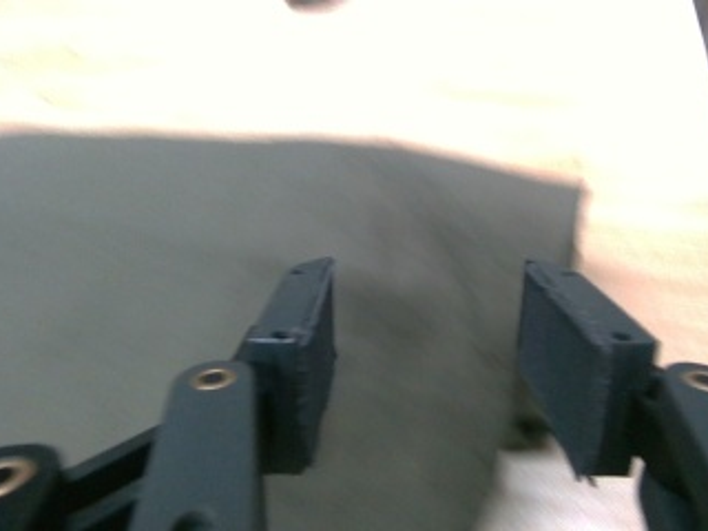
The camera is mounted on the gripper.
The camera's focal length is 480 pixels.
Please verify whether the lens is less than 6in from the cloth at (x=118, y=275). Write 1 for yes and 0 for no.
0

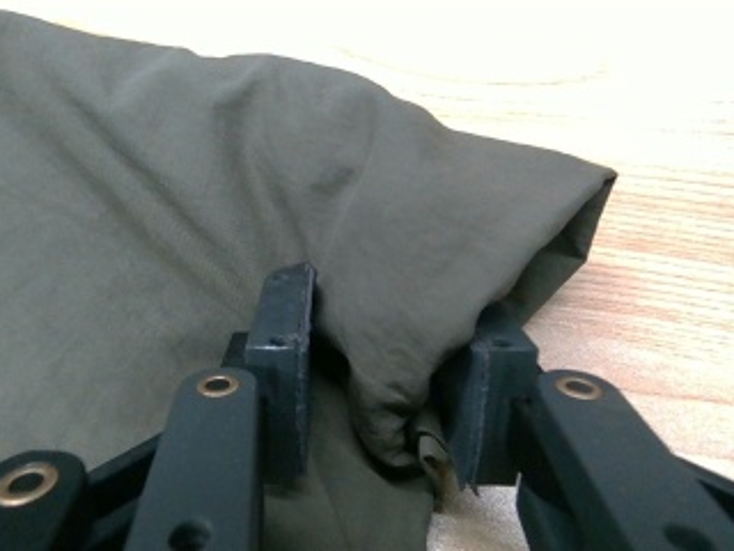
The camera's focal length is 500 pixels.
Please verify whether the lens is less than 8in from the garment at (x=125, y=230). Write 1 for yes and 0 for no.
1

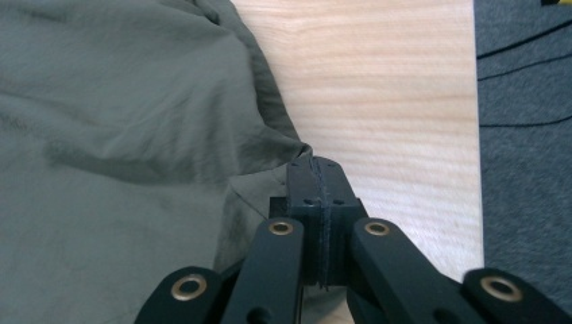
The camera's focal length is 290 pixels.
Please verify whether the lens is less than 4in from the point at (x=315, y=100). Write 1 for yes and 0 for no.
0

